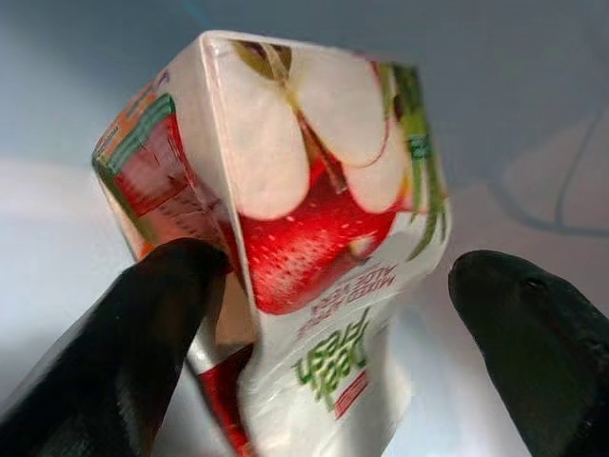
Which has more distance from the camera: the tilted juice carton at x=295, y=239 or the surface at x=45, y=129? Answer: My answer is the surface at x=45, y=129.
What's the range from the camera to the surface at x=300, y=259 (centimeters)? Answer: Roughly 8.1 cm from the viewpoint.
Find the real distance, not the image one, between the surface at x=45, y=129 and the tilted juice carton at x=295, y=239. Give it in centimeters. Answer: Around 7.7 cm.
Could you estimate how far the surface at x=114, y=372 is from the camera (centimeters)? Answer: That's 5.9 cm.
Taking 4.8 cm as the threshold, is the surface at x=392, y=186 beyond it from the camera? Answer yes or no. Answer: yes
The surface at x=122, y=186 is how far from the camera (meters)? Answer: I'd say 0.107 m.
